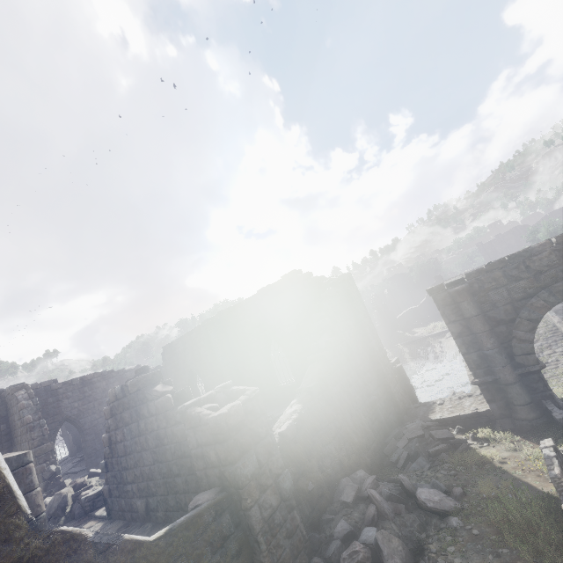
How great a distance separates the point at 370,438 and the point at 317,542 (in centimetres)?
480

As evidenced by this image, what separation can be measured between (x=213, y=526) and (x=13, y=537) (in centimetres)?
297

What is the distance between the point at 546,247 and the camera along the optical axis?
9602 millimetres

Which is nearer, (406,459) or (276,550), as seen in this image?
(276,550)

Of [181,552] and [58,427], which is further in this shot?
[58,427]

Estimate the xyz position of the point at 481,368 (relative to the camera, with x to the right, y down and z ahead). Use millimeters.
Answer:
(7454, 3227, 10484)

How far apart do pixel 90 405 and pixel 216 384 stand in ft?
31.3

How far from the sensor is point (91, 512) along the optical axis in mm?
10703

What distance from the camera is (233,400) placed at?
7.14 meters

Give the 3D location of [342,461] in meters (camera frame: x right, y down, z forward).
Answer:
(1.91, 5.63, 8.81)

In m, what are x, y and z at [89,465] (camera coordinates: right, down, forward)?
(-13.30, 12.76, 19.48)

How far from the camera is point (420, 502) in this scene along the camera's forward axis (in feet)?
22.0

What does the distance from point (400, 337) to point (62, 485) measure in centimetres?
4135

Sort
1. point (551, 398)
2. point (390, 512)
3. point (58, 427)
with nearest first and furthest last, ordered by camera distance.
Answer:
point (390, 512) → point (551, 398) → point (58, 427)

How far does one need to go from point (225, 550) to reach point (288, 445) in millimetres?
2580

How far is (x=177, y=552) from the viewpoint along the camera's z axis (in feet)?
15.2

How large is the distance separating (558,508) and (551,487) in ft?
4.24

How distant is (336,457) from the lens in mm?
8500

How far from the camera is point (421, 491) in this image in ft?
22.7

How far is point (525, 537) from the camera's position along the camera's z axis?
17.1ft

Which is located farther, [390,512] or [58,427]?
[58,427]

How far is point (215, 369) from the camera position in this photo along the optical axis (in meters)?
20.6

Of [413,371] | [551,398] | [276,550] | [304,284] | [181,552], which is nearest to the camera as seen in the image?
[181,552]
